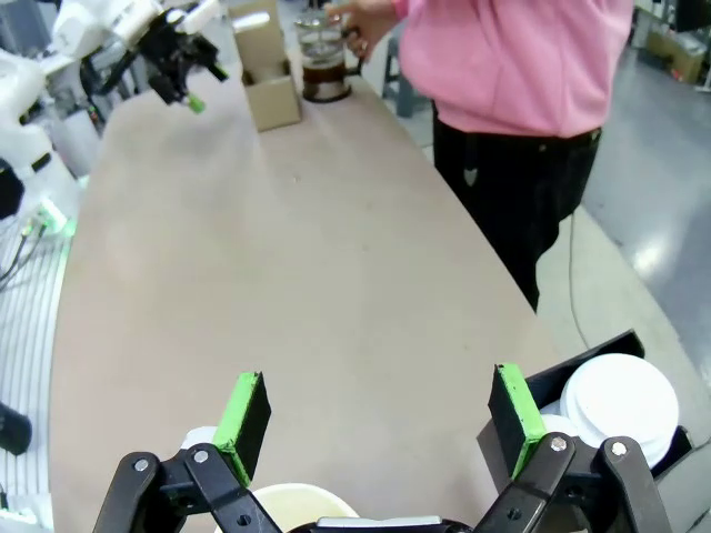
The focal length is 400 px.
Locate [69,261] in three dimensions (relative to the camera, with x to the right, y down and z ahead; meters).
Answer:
(-0.462, -0.022, 0.538)

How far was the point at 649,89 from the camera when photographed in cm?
260.1

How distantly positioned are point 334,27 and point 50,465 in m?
0.80

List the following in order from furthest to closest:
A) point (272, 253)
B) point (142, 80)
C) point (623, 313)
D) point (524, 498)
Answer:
point (142, 80)
point (623, 313)
point (272, 253)
point (524, 498)

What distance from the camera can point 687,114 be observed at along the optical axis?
2.38 meters

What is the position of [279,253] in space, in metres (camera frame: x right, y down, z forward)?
(-0.097, -0.027, 0.508)

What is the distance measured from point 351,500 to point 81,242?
568 millimetres

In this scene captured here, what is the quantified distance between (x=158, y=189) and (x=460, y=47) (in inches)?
20.54

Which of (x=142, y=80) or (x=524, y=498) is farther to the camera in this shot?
(x=142, y=80)

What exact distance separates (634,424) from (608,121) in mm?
2800

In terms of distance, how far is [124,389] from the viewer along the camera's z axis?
0.40 metres

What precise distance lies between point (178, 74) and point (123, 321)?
0.39 meters

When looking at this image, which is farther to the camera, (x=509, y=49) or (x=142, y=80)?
(x=142, y=80)

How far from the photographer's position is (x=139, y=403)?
392 mm

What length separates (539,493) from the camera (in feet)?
0.24

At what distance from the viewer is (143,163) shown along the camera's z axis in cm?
67.2

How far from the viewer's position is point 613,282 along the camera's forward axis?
4.856ft

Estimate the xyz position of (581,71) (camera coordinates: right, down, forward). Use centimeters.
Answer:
(29.3, -26.4, 42.0)

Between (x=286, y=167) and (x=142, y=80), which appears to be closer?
(x=286, y=167)

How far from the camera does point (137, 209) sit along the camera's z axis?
0.59 metres

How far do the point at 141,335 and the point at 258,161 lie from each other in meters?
0.34

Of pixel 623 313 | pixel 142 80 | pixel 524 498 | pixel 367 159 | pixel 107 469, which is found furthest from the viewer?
pixel 142 80

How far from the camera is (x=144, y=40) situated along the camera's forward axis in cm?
47.4
